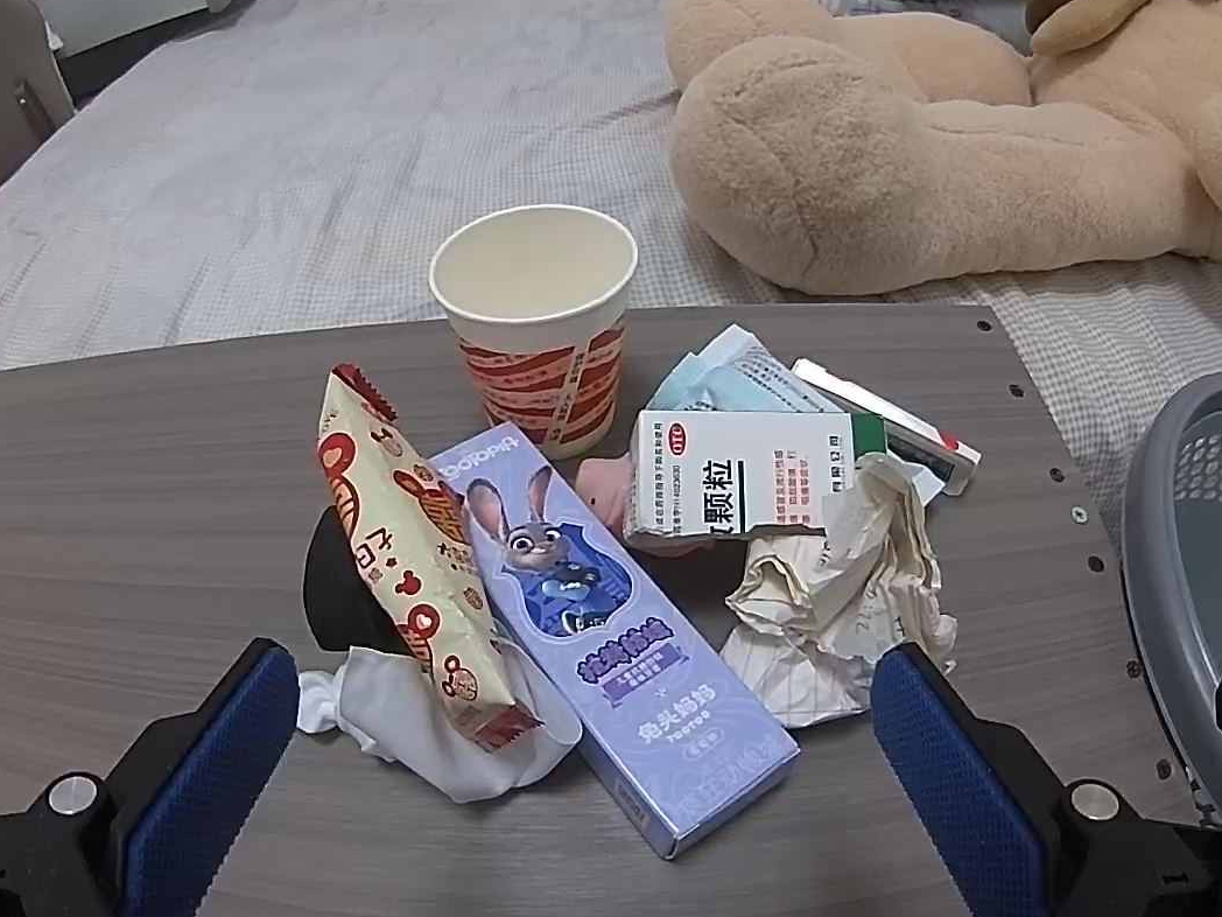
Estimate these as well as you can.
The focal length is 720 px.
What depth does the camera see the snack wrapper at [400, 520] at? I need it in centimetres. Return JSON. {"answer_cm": 18.6}
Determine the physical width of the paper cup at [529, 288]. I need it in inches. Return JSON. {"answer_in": 2.4}
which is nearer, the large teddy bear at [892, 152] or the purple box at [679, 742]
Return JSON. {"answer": "purple box"}
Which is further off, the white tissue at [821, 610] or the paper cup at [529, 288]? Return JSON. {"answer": "paper cup"}
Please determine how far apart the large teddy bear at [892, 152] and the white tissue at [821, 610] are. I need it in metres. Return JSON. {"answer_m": 0.316}
